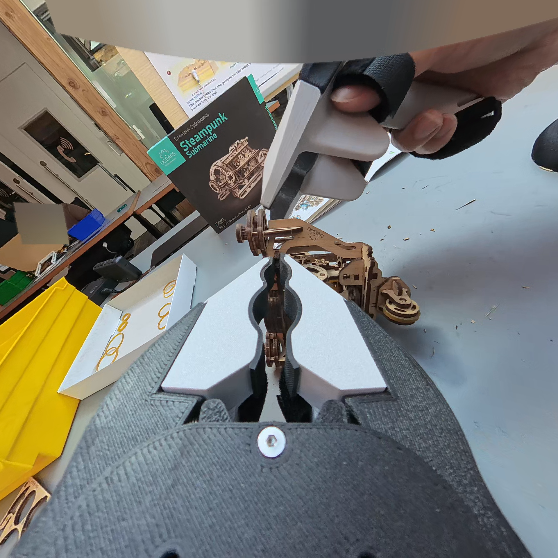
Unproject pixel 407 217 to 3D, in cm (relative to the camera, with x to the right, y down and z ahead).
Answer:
(13.3, -6.4, 24.3)

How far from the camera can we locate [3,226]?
4.741ft

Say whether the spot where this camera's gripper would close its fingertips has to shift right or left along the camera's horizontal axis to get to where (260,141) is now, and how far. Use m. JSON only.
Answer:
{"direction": "left", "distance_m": 0.030}

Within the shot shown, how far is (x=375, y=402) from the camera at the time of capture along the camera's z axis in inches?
2.42

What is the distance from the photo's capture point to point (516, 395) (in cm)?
12.3

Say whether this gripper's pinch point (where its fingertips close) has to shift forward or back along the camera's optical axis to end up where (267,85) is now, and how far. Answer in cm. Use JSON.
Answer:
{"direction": "forward", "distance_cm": 28.0}

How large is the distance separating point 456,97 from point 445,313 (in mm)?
138

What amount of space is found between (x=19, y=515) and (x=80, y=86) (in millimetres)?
2848

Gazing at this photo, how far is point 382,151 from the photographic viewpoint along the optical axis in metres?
0.129

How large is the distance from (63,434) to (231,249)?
31.9 cm

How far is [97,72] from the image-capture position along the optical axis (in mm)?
3071

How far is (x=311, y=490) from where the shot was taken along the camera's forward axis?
0.043 meters

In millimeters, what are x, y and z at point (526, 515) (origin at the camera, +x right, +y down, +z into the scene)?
(104, 100, 99)

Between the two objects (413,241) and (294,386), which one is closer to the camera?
(294,386)

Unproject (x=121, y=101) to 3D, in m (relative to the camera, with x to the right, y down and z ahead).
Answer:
(-2.187, -2.466, 3.253)

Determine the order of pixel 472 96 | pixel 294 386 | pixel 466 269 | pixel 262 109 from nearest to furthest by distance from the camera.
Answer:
pixel 294 386 → pixel 472 96 → pixel 466 269 → pixel 262 109

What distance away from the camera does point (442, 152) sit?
0.163m

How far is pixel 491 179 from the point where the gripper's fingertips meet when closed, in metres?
0.226

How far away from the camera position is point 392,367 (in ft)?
0.229

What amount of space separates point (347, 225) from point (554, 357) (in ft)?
0.664

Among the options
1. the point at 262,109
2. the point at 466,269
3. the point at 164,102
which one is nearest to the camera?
the point at 466,269

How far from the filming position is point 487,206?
204 mm

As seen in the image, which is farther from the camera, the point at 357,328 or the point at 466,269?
the point at 466,269

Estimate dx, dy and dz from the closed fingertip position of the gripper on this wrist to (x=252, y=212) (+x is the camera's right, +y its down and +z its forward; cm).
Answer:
(-1.7, -3.0, 0.2)

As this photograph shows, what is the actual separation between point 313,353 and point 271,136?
0.422m

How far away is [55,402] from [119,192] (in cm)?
463.9

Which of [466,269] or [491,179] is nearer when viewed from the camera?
[466,269]
